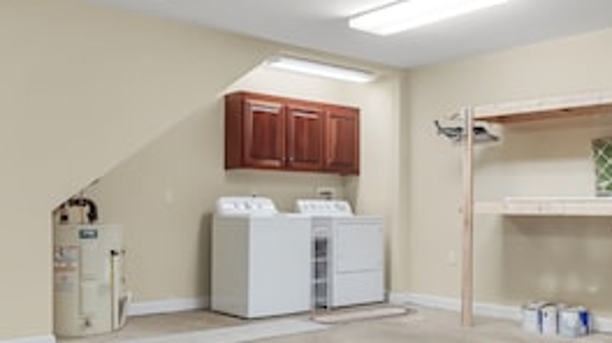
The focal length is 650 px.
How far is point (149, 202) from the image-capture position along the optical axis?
6757mm

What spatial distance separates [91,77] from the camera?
5470 mm

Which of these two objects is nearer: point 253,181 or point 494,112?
point 494,112

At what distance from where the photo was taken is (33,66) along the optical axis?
17.2ft

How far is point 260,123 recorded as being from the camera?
6998mm

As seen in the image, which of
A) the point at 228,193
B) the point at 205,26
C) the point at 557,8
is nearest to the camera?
the point at 557,8

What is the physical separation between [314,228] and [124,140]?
2133mm

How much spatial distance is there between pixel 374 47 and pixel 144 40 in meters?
2.05

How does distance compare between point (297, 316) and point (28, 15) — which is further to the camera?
point (297, 316)

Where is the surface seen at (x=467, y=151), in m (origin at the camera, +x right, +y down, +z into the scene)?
(1.45, -0.17, 5.69)

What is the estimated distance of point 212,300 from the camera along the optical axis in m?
6.89

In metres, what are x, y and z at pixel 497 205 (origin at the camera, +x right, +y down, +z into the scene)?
(1.64, 0.29, 5.38)

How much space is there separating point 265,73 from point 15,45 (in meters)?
2.84

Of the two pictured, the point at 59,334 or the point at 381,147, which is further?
the point at 381,147

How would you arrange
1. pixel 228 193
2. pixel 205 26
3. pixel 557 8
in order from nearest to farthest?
pixel 557 8
pixel 205 26
pixel 228 193

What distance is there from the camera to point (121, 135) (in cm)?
556

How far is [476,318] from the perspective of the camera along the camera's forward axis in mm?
6056

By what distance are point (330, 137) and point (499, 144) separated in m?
2.00

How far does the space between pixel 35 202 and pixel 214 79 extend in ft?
5.77

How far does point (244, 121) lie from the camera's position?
273 inches

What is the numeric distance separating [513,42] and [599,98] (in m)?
1.39

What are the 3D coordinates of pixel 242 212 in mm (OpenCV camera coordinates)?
(-578, 411, 6661)

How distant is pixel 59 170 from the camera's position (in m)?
5.33
